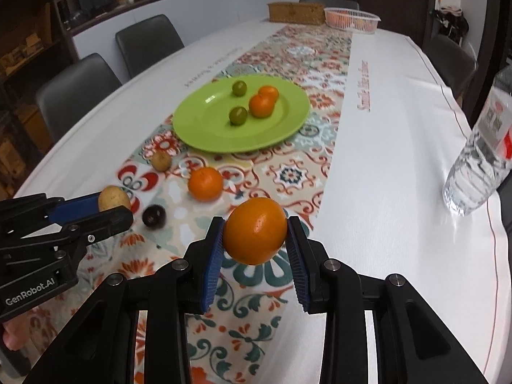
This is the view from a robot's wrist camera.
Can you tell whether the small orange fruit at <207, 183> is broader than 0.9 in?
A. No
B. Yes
B. Yes
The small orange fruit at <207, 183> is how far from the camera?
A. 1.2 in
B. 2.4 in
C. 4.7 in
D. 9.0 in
D. 9.0 in
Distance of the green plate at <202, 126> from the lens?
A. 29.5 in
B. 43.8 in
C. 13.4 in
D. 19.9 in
C. 13.4 in
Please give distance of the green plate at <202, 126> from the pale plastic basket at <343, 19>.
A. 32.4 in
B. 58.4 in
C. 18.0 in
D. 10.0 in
A. 32.4 in
